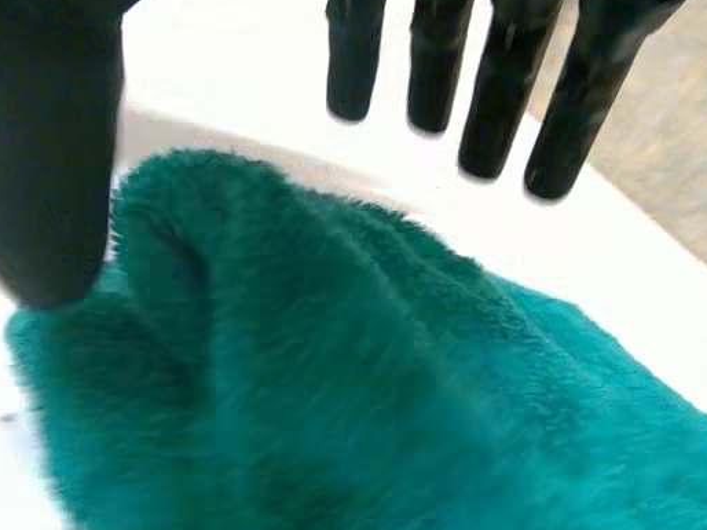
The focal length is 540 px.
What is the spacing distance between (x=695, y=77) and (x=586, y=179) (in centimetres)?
17.5

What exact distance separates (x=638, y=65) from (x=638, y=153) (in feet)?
0.39

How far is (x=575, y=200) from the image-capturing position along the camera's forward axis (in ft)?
1.86

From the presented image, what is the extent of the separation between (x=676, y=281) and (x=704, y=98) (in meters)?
0.27

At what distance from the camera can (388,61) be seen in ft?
2.18

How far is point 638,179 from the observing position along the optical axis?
0.70m

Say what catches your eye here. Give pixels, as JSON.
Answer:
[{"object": "towel", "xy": [389, 442]}]

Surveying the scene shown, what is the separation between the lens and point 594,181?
699 mm

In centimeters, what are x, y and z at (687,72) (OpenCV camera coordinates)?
(40.9, -23.6, 66.9)

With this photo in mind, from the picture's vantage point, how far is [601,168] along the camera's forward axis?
74.7 cm

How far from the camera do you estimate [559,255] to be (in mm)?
425

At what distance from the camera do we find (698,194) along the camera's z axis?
0.64m

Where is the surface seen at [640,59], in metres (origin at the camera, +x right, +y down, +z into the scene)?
(0.376, -0.269, 0.716)

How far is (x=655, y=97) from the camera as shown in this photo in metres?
0.70

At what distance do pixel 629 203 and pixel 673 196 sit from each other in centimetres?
4.9
